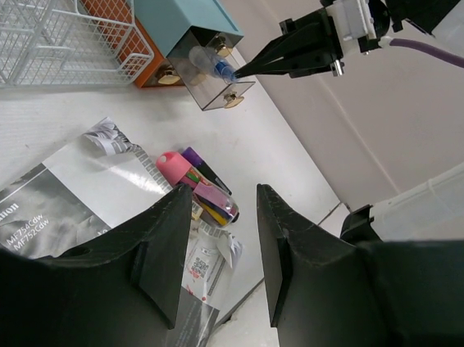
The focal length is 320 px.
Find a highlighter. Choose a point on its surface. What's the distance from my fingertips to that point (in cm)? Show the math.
Where the fingertips would meet: at (221, 190), depth ≈ 14.9 cm
Highlighter: at (175, 167), depth ≈ 43.6 cm
Ahead = object depth − fingertip depth = 43.6 − 14.9 = 28.7 cm
Right of the fingertips ≈ -7.5 cm
Down from the fingertips ≈ 0.0 cm
Distance = √(ahead² + right² + down²) = √(28.7² + (-7.5)² + 0.0²) = 29.7 cm
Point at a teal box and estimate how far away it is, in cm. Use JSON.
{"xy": [175, 3], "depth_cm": 45.8}
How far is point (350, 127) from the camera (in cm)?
83.2
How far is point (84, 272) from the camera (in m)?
0.047
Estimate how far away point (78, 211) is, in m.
0.332
